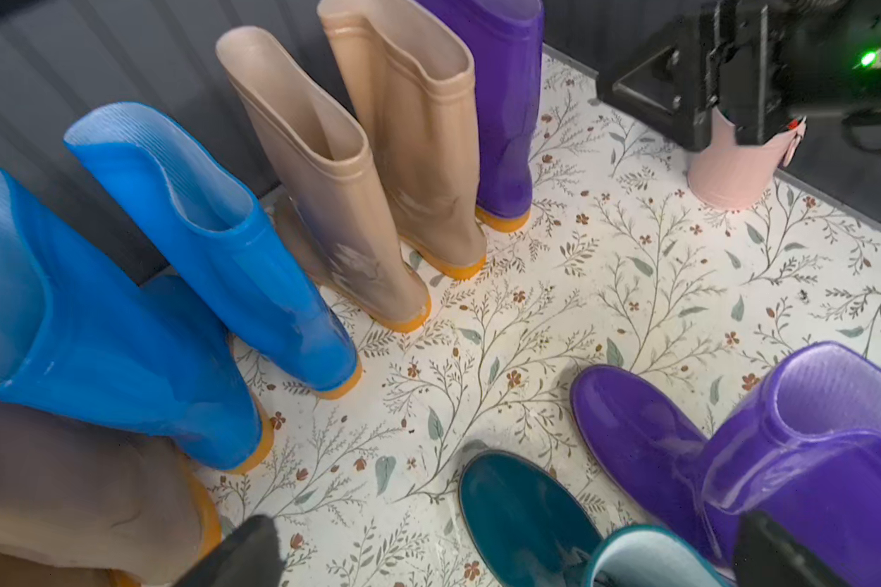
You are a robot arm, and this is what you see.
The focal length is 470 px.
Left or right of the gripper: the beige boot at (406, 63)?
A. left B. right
A
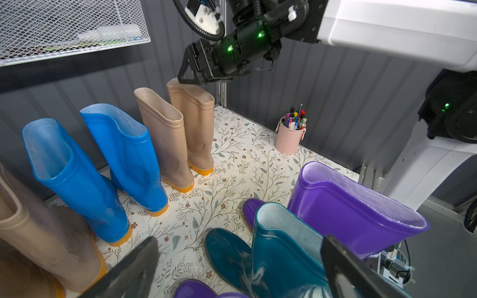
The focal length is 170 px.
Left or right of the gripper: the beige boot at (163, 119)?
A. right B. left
B
